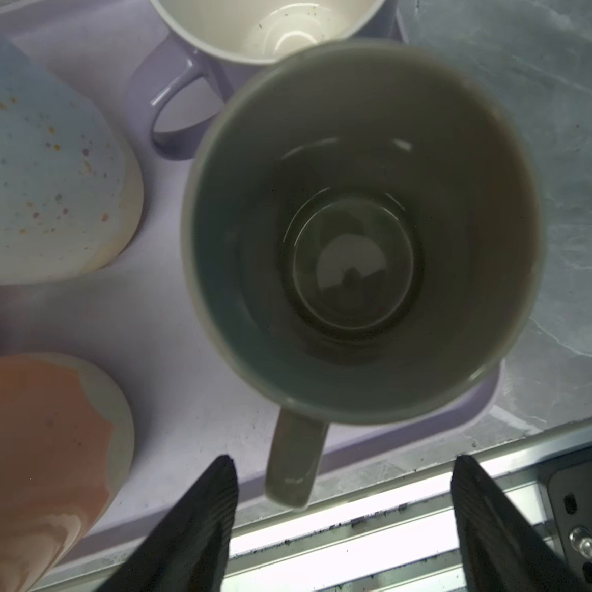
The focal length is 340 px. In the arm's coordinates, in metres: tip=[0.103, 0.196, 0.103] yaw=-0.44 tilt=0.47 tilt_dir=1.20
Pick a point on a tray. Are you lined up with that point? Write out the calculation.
Tray: pixel (115, 317)
Where the gripper would land: (345, 375)
Error right in the picture ~ -0.126 m
Error up in the picture ~ 0.030 m
Picture right, in the arm's axes = (cos(yaw), sin(yaw)) = (cos(-0.44), sin(-0.44)) = (0.905, -0.426)
Picture up, in the arm's axes = (-sin(yaw), cos(yaw)) = (0.426, 0.905)
Move = error right * picture right + error up * picture up = -0.126 * (0.905, -0.426) + 0.030 * (0.426, 0.905) = (-0.101, 0.081) m
Target = tip + move = (0.103, 0.196) + (-0.101, 0.081) = (0.002, 0.277) m
Length of the move = sqrt((-0.101)**2 + 0.081**2) = 0.129 m
Lined up (within 0.02 m)? 0.129 >= 0.02, so no
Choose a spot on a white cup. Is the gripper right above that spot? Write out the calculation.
White cup: pixel (6, 192)
Where the gripper would land: (345, 375)
Error right in the picture ~ -0.103 m
Error up in the picture ~ 0.075 m
Picture right, in the arm's axes = (cos(yaw), sin(yaw)) = (cos(-0.44), sin(-0.44)) = (0.905, -0.426)
Picture up, in the arm's axes = (-sin(yaw), cos(yaw)) = (0.426, 0.905)
Move = error right * picture right + error up * picture up = -0.103 * (0.905, -0.426) + 0.075 * (0.426, 0.905) = (-0.061, 0.112) m
Target = tip + move = (0.103, 0.196) + (-0.061, 0.112) = (0.042, 0.308) m
Length of the move = sqrt((-0.061)**2 + 0.112**2) = 0.128 m
Lined up (within 0.02 m)? 0.128 >= 0.02, so no
